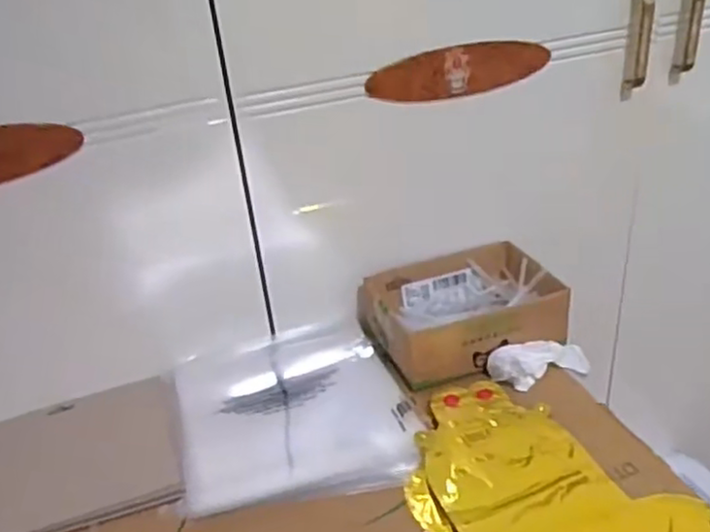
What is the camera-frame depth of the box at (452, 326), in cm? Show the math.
Edges: (371, 340), (569, 287)
Physical size across the view ≈ 21.9 cm
Apparent size = sqrt((569 - 371)^2 + (340 - 287)^2) = 205 px
Focal length ≈ 680 px
Depth = focal length * physical size / apparent size = 680 * 21.9 / 205 = 72.6 cm
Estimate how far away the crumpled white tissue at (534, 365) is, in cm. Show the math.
Edges: (487, 372), (587, 359)
Physical size across the view ≈ 10.1 cm
Apparent size = sqrt((587 - 487)^2 + (372 - 359)^2) = 101 px
Depth = focal length * physical size / apparent size = 680 * 10.1 / 101 = 68.0 cm
